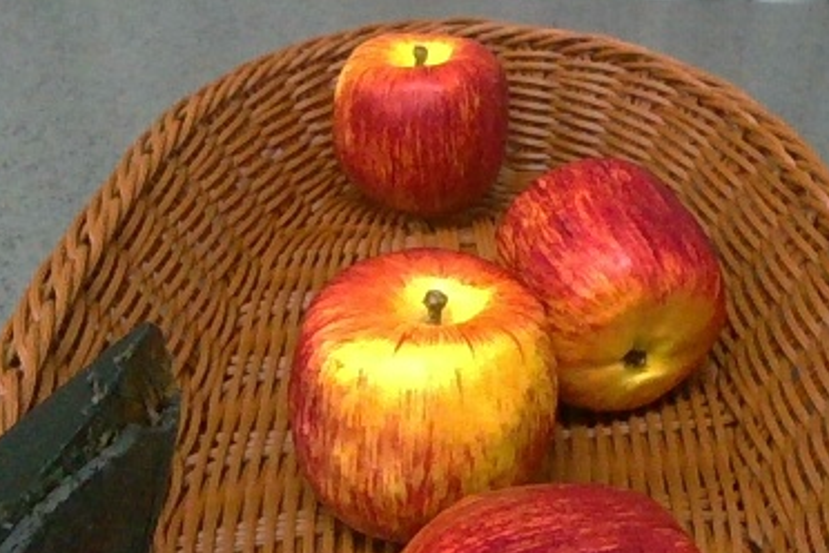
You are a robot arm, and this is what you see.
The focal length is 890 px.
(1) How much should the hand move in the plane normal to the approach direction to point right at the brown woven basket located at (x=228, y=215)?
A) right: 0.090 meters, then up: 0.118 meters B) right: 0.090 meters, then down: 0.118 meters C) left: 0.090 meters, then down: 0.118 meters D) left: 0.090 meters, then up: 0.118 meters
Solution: C)
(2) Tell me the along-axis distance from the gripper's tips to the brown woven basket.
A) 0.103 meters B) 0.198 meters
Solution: B)
